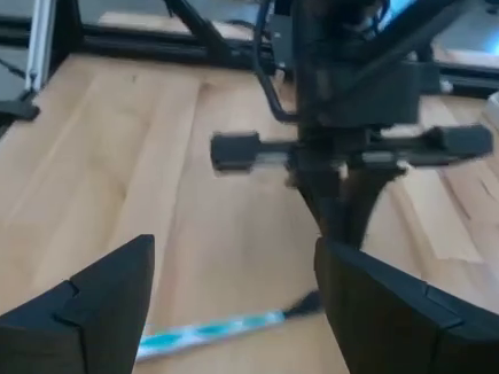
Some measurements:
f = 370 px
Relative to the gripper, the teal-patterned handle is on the left.
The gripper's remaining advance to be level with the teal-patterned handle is 9.2 cm.
